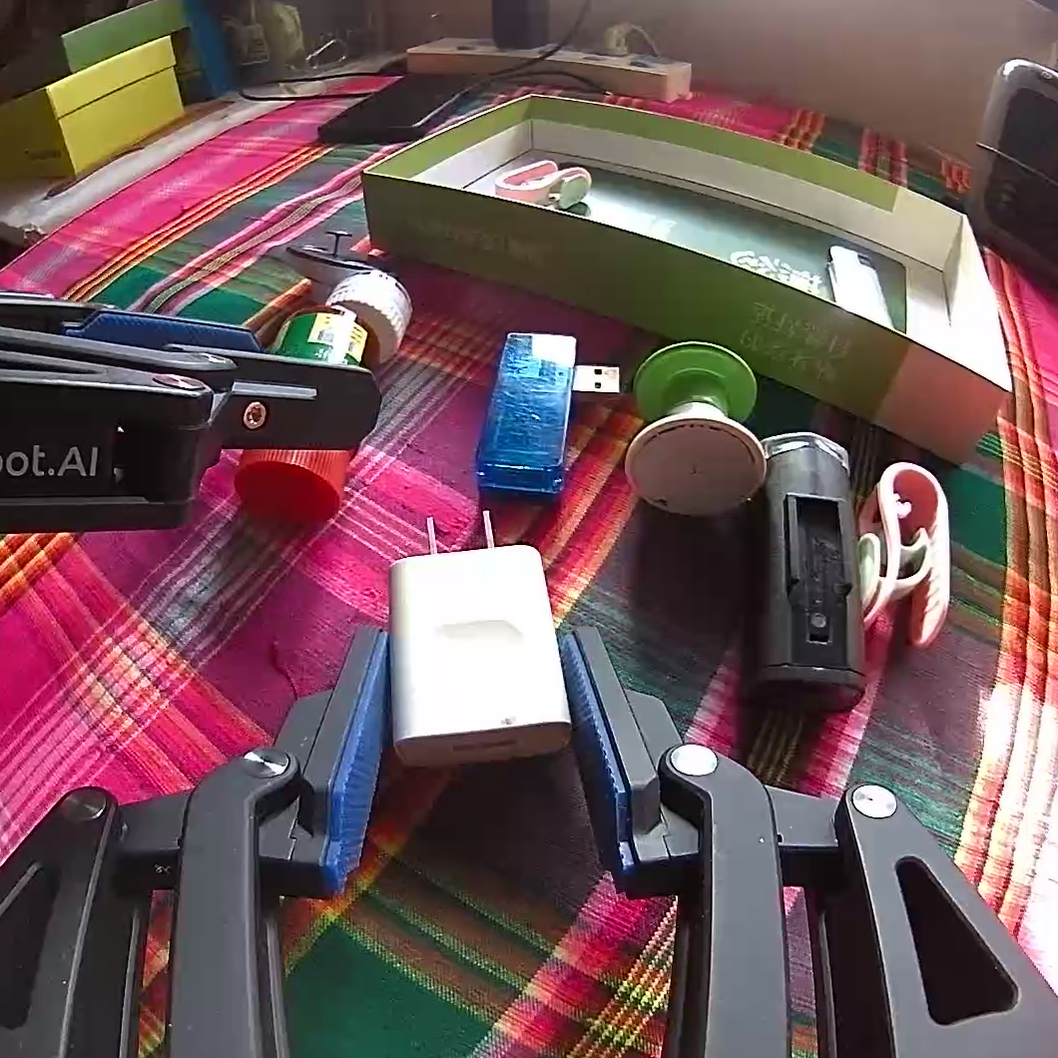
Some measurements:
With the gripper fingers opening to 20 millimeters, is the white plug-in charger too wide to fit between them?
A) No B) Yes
B)
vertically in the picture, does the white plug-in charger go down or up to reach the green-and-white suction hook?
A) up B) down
A)
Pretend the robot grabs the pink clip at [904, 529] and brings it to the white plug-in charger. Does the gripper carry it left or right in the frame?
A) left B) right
A)
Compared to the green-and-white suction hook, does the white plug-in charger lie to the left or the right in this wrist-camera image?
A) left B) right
A)
